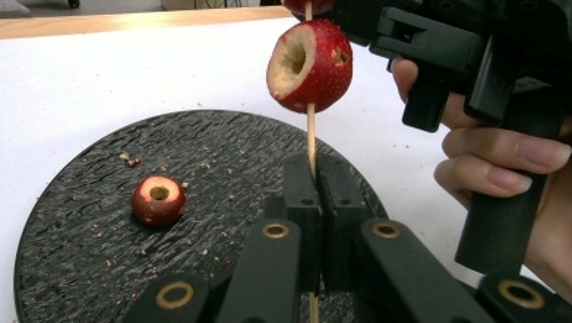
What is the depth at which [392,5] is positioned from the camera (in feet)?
0.376

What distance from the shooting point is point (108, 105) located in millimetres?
267

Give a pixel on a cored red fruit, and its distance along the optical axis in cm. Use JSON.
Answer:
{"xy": [309, 67], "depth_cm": 8.7}

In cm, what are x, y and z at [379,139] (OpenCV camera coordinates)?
(9.4, -2.2, 32.2)

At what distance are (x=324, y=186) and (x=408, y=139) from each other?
10.86 inches

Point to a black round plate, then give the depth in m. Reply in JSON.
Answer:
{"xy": [79, 228], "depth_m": 0.167}

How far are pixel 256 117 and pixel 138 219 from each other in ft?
0.407

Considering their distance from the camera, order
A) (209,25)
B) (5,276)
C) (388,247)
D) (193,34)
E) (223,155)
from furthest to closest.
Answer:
(209,25) > (193,34) > (223,155) > (5,276) > (388,247)

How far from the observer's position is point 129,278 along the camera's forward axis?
16.0cm

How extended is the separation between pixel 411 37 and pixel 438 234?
0.161 metres

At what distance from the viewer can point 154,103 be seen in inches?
11.12

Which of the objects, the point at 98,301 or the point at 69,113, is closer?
the point at 98,301

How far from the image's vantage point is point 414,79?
16.4 centimetres

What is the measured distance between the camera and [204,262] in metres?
0.178

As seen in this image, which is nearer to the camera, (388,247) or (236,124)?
(388,247)

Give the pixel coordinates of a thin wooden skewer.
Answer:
(309,138)

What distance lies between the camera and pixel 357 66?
0.437 metres

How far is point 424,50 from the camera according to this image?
148 mm

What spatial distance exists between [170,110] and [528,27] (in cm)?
25.3

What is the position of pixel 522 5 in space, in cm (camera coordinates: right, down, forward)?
(7.4, -4.9, 10.0)
